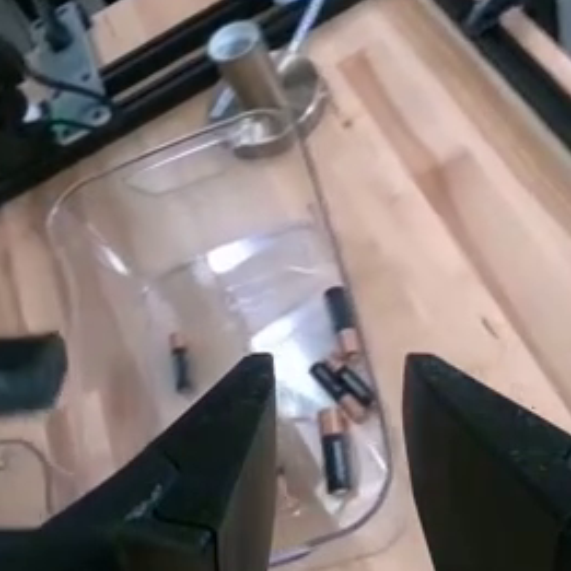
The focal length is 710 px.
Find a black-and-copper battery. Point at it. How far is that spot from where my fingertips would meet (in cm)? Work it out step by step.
Where the fingertips would meet: at (352, 383), depth ≈ 10.9 cm
Black-and-copper battery: at (329, 416), depth ≈ 43.4 cm
Ahead = object depth − fingertip depth = 43.4 − 10.9 = 32.5 cm
Right of the fingertips ≈ 1.8 cm
Down from the fingertips ≈ 7.6 cm
Total distance = √(ahead² + right² + down²) = √(32.5² + 1.8² + 7.6²) = 33.4 cm
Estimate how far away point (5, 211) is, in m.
0.627
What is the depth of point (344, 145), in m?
0.535
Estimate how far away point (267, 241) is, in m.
0.515
